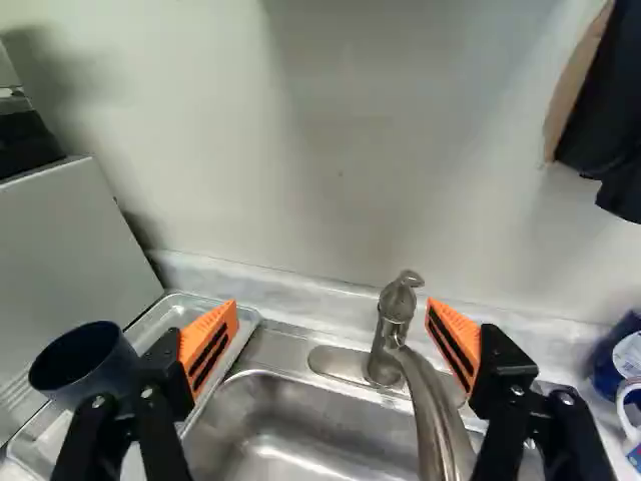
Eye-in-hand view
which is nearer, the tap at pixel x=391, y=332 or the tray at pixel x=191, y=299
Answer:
tap
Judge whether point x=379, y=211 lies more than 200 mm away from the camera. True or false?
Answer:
True
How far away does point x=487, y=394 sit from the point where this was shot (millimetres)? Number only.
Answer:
111
